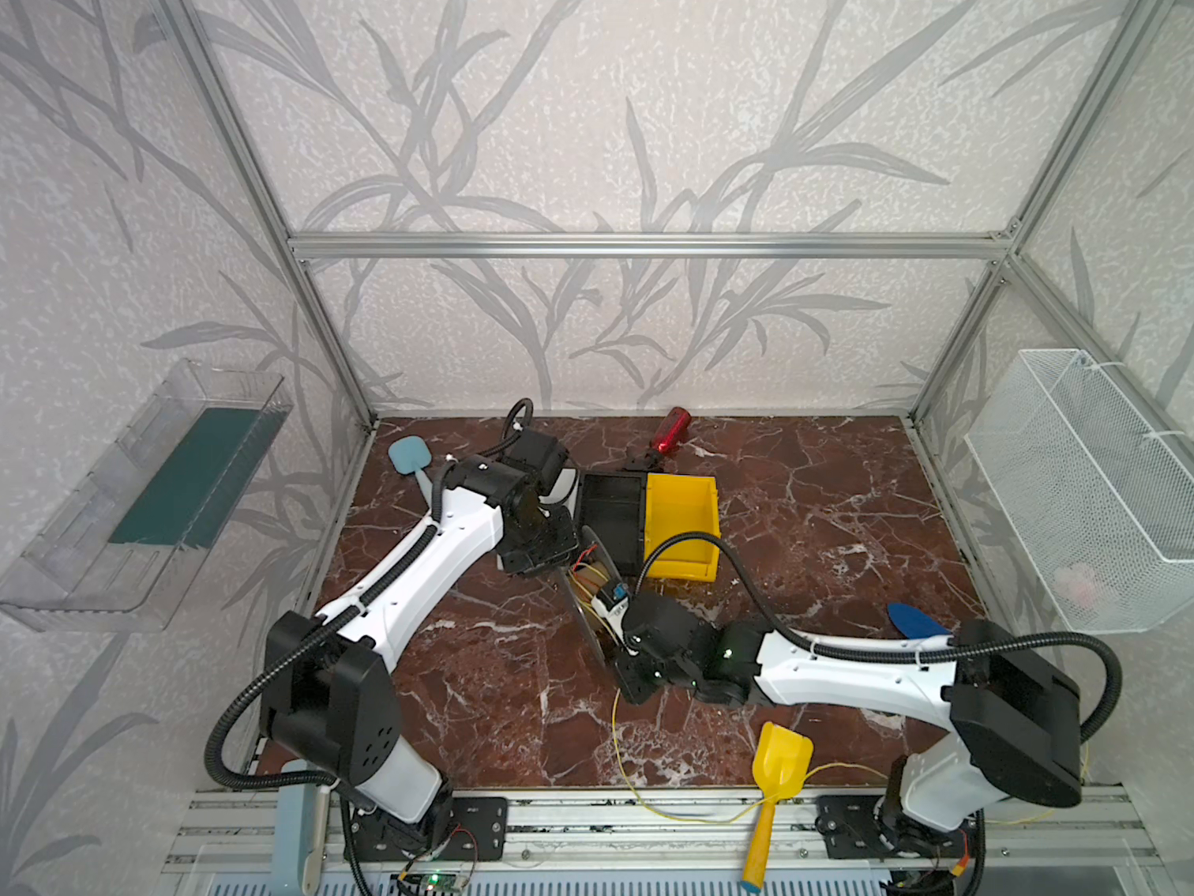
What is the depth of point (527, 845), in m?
0.742
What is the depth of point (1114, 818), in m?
0.768
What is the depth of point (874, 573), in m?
1.000
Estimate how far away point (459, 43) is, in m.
0.770
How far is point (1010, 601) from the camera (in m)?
1.009
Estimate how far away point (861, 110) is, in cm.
83.8
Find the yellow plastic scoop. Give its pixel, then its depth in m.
(782, 754), 0.804 m
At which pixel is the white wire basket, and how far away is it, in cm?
(1123, 522), 63.5 cm
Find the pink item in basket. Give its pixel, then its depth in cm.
(1078, 581), 74.4 cm
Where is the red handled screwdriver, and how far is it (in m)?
(675, 426), 1.168 m
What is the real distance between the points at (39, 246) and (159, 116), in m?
0.265
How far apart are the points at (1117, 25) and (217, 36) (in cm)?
116.5
